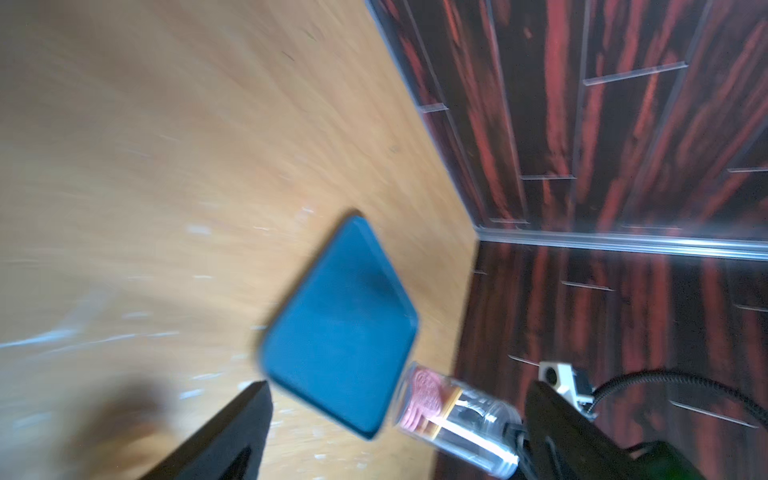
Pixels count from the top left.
Figure out the distance from the fingertips to the blue tray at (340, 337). Round it. I estimate 12 inches.
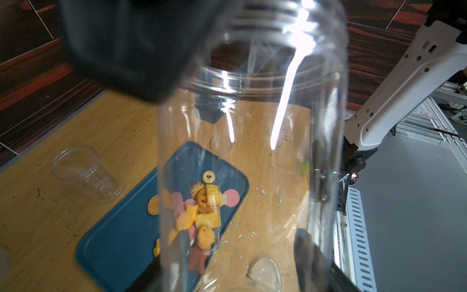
Figure out the distance from the fingertips to the blue tray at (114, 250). Round it. I estimate 14 inches.
